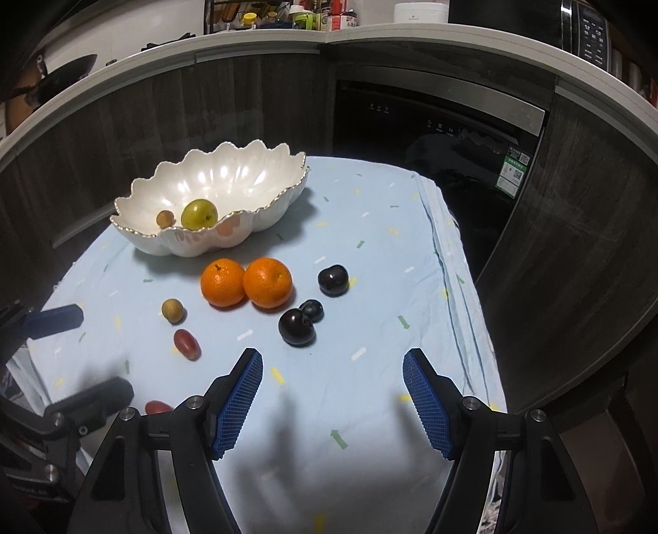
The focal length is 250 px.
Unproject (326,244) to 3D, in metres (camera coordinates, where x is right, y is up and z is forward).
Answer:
(-0.006, 0.045, 0.290)

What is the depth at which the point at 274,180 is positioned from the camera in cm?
36.4

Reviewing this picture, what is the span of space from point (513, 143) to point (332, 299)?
387mm

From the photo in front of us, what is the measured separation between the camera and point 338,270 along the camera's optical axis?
229 millimetres

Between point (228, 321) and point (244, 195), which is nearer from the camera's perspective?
point (228, 321)

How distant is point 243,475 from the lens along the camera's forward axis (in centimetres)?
12.3

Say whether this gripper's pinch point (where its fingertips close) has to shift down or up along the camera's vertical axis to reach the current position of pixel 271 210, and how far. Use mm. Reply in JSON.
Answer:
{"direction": "up", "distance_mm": 111}

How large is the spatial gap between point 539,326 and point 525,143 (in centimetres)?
32.9

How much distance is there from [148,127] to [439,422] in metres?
0.760

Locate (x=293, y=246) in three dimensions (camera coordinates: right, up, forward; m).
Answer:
(-0.043, 0.043, 0.287)

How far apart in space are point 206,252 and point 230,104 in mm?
534

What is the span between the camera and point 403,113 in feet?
1.499

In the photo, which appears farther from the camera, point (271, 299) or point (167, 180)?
point (167, 180)

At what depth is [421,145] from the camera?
46.4 centimetres

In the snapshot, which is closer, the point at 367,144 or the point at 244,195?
the point at 244,195

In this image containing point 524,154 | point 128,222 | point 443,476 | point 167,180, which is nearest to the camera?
point 443,476

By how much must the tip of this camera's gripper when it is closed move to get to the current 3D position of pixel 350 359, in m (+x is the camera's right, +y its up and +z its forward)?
(0.014, -0.023, 0.061)

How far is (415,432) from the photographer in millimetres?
147

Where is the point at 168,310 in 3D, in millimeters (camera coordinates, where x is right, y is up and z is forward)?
(-148, -25, 195)

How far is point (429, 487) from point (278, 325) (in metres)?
0.166

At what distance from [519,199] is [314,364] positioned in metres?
0.409

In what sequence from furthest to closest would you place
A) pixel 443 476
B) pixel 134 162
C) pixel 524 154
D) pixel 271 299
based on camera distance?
pixel 134 162 → pixel 524 154 → pixel 271 299 → pixel 443 476

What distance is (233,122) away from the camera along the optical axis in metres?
0.560

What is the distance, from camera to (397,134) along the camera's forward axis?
0.503m

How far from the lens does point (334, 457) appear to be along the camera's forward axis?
0.449 ft

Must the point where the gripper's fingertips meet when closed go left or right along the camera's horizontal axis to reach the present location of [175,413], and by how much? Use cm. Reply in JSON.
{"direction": "left", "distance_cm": 5.3}

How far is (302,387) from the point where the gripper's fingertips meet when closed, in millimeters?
64
